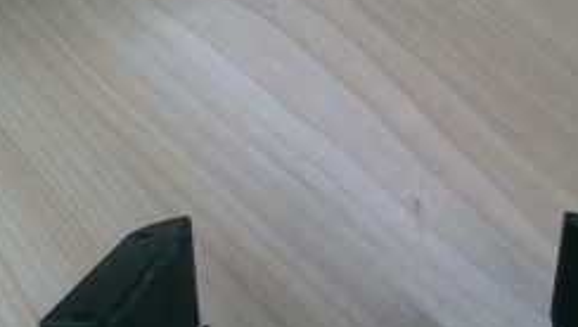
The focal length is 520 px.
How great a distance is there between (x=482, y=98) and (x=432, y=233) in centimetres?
4.9

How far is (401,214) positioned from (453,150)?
2.7 cm

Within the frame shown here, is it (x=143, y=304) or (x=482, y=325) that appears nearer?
(x=143, y=304)

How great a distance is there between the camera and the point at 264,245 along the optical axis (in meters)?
0.127

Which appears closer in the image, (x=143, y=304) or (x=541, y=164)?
(x=143, y=304)

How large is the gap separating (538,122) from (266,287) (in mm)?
96

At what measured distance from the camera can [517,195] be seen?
0.139 meters

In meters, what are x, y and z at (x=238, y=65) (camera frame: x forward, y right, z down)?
(0.152, -0.014, -0.028)

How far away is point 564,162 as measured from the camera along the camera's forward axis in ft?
0.477

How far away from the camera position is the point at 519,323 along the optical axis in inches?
4.80

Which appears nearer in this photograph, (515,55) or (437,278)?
(437,278)

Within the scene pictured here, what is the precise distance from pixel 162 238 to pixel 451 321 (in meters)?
0.075

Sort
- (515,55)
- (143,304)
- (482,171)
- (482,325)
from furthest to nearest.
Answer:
1. (515,55)
2. (482,171)
3. (482,325)
4. (143,304)

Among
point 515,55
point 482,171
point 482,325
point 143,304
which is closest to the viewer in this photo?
point 143,304

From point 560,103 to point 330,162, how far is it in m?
0.077

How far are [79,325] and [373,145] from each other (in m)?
0.097

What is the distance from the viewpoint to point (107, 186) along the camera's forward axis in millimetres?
131

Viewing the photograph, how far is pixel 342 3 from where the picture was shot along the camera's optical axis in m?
0.166

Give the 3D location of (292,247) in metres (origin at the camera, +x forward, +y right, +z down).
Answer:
(0.127, 0.001, 0.021)

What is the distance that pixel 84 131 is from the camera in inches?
5.42

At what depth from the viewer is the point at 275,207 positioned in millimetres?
132

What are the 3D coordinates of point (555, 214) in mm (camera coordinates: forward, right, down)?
(137, 75, 14)

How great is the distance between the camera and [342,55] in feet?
0.513
